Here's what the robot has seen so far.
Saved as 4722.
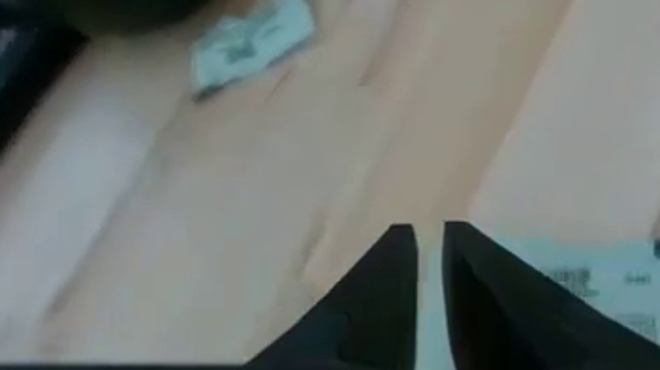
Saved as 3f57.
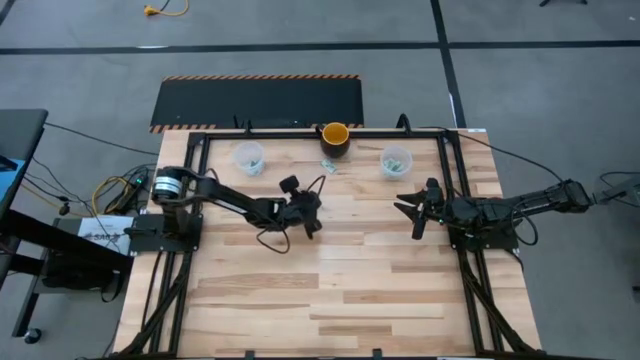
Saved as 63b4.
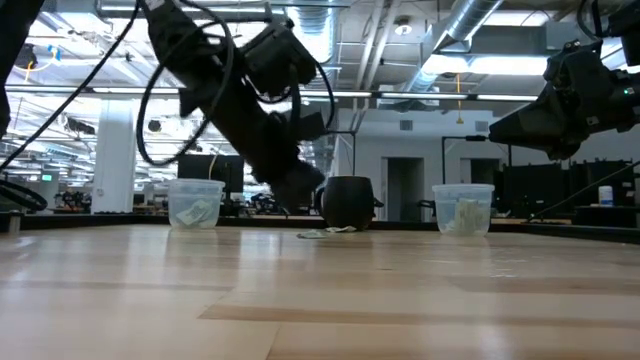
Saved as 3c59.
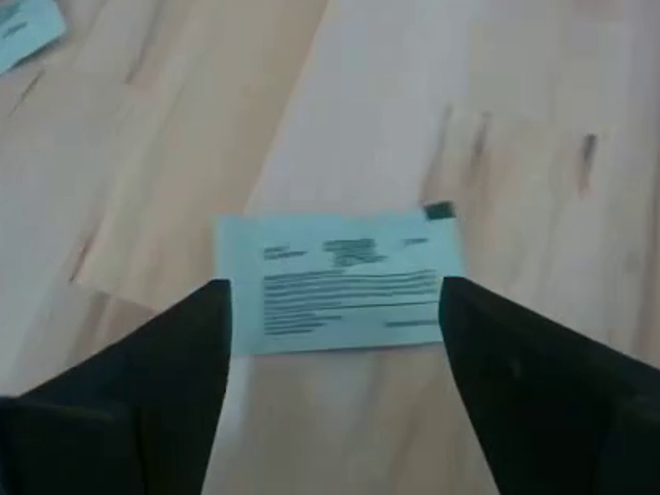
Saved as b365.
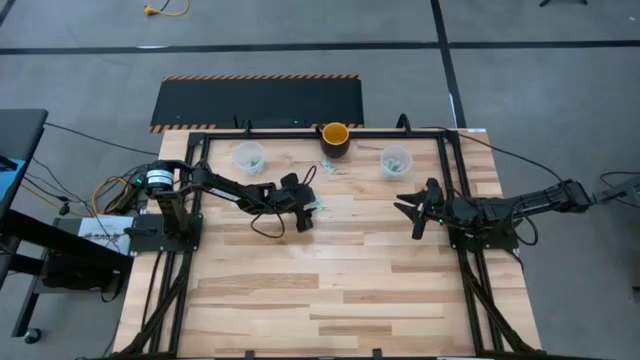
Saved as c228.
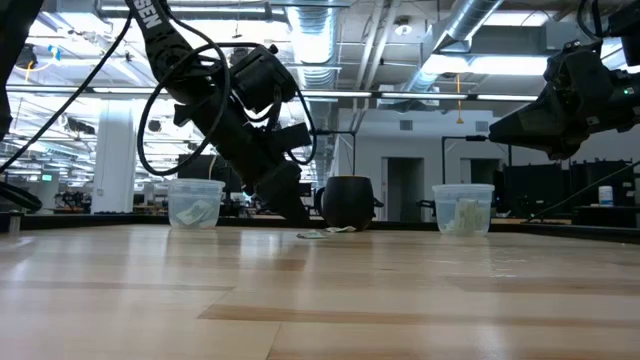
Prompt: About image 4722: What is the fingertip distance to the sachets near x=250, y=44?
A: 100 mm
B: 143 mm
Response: B

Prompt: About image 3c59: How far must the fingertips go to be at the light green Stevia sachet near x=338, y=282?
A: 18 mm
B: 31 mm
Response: A

